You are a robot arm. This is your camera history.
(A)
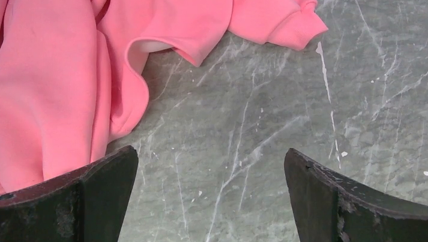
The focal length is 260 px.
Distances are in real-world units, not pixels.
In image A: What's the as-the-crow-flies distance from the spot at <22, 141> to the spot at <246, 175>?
Close to 29.2 cm.

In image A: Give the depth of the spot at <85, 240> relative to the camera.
Close to 9.4 cm.

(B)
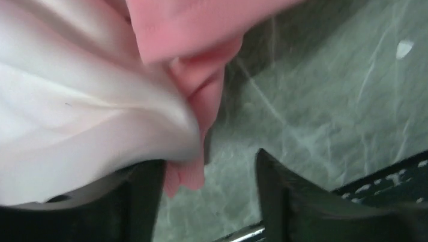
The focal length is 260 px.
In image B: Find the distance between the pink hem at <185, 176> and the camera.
Roughly 17.0 cm from the viewpoint.

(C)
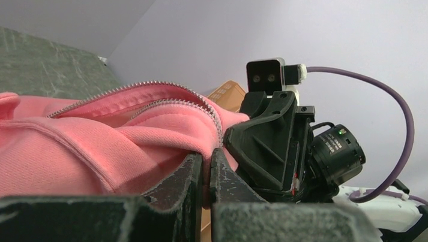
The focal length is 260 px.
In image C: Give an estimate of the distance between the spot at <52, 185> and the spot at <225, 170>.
~8.9 cm

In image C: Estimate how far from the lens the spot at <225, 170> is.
Depth: 10.4 cm.

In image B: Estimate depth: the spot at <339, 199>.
Around 7.7 cm.

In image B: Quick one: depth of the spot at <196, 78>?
The spot at <196, 78> sits about 13.6 cm away.

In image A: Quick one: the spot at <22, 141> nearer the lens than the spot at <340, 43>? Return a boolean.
True

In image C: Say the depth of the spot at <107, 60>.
Maybe 90.9 cm.

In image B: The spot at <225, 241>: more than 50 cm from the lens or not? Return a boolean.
False

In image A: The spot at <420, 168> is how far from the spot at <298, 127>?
Somewhere around 17.4 cm.

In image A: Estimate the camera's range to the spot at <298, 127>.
Estimated at 36.5 cm.

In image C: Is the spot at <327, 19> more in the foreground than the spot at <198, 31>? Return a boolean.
True

